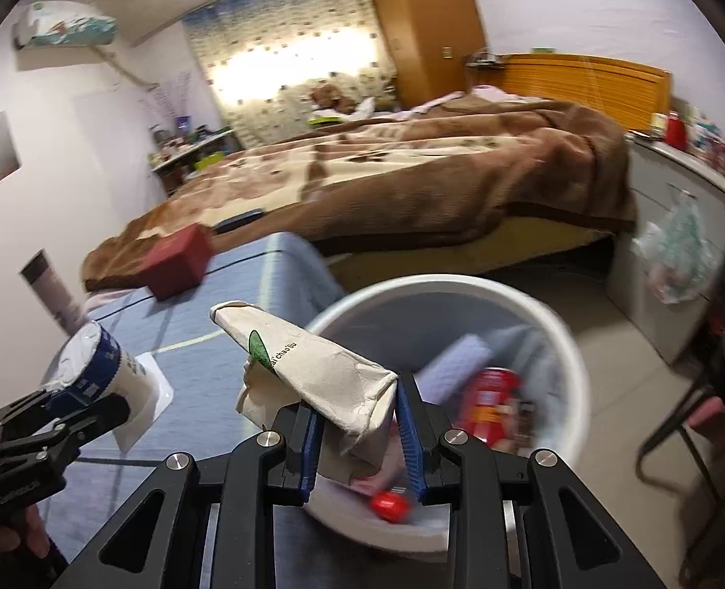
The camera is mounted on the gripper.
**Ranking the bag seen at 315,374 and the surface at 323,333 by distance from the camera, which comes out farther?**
surface at 323,333

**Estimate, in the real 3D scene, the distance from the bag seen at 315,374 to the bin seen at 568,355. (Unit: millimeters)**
183

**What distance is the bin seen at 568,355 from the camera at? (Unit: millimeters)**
178

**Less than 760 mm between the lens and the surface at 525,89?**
no

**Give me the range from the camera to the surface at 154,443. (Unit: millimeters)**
200

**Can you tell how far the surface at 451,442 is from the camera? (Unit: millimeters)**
74

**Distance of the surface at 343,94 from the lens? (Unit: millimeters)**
2120

